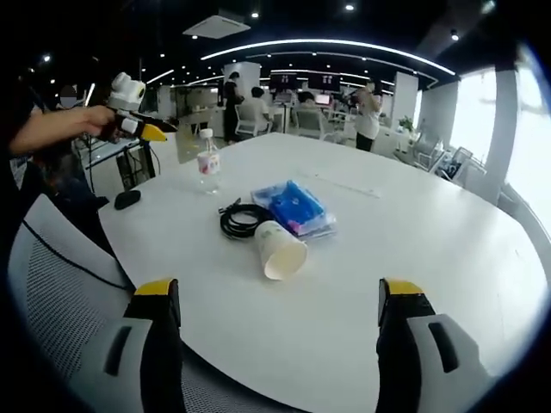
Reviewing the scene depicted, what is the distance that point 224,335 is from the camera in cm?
18.4

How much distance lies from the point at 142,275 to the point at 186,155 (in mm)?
3467

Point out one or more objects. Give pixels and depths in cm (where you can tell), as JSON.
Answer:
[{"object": "white mesh chair", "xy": [61, 283]}, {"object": "white table", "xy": [431, 250], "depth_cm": 30.8}, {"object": "clear bottle", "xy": [207, 162]}, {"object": "black coiled cable", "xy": [244, 219]}, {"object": "blue packet", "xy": [297, 206], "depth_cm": 39.0}, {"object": "paper cup", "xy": [280, 250], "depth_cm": 25.0}]

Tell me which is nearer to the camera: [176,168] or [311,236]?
[311,236]

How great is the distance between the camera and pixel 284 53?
4075mm

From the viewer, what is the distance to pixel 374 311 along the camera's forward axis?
0.211 metres

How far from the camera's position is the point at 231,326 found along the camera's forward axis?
0.647 feet

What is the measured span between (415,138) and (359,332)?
3.317m

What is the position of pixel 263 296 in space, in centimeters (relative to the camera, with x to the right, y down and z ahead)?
(-2.3, 13.8, 24.3)

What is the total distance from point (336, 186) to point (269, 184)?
0.214m

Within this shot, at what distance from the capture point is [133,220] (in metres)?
0.360

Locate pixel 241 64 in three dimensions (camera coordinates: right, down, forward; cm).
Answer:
(-114.8, -431.4, 440.0)

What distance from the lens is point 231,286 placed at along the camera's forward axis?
253mm

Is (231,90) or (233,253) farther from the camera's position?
(231,90)

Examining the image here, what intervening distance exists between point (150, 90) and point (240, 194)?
5.890 metres

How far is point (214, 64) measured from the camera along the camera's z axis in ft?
14.093

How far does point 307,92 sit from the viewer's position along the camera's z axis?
2231mm

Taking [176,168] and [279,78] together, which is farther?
[279,78]
